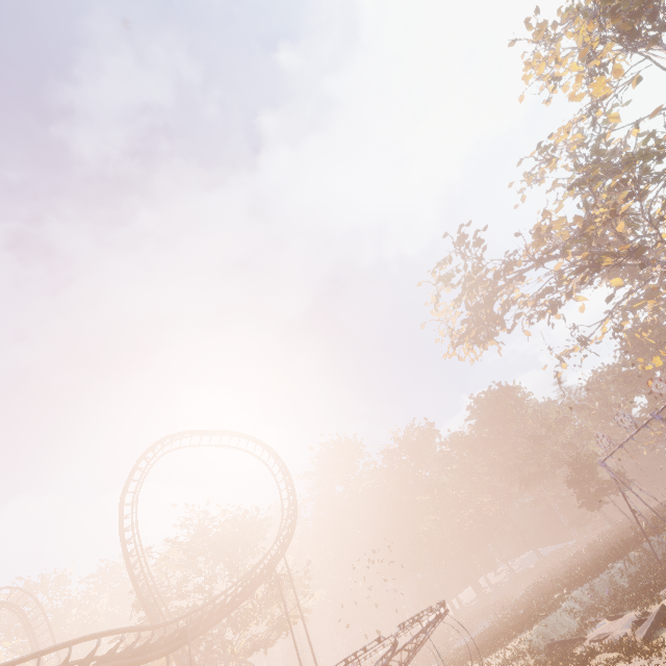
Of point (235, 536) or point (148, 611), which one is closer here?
point (148, 611)

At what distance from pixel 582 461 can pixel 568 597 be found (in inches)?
933

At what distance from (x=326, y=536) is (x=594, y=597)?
54491mm

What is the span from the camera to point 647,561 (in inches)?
950

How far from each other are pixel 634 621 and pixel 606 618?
5.44 m

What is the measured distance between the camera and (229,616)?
26.6 metres

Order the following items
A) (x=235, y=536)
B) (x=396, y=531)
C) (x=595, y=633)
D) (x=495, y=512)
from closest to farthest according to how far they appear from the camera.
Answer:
(x=595, y=633) → (x=235, y=536) → (x=396, y=531) → (x=495, y=512)

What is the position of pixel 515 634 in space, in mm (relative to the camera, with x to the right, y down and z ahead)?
(12537, 20681, 22859)

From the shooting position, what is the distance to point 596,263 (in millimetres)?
24047

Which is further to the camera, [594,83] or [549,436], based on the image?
[549,436]

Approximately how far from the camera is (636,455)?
56844 millimetres

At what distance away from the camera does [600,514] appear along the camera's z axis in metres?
53.0

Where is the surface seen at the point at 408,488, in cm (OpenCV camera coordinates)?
(1565, 3227, 6906)

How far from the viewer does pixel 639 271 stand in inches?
1863

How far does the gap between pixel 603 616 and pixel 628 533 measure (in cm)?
2623

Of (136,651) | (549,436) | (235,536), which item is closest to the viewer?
(136,651)

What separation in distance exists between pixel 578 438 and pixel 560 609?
141ft

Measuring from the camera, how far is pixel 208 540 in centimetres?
2989

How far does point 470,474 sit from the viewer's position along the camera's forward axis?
70562 mm

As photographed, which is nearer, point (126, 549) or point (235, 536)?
point (126, 549)

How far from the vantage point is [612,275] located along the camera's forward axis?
49.4m

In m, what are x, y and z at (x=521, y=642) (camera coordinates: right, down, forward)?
(11.80, 19.35, 20.81)

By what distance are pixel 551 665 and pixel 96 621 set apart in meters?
71.1
